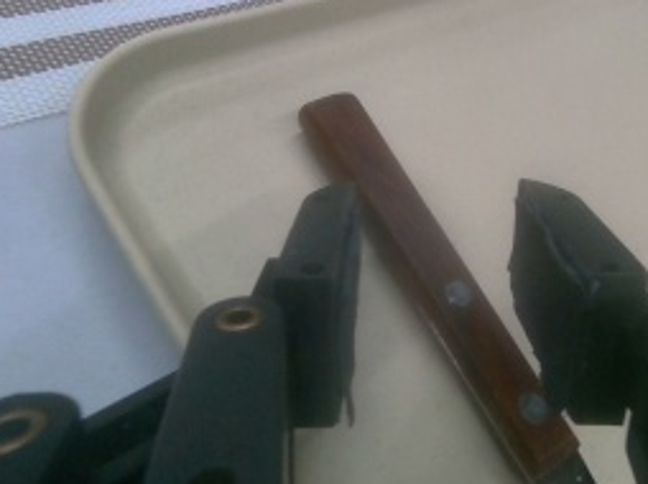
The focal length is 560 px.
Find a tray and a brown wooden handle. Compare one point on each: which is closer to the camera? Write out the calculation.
Tray: at (639, 64), depth ≈ 21.7 cm
Brown wooden handle: at (455, 309), depth ≈ 12.0 cm
Compare the depths: 12.0 < 21.7
Closer: brown wooden handle
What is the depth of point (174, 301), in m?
0.109
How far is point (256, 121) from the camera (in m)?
0.148
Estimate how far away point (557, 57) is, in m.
0.204
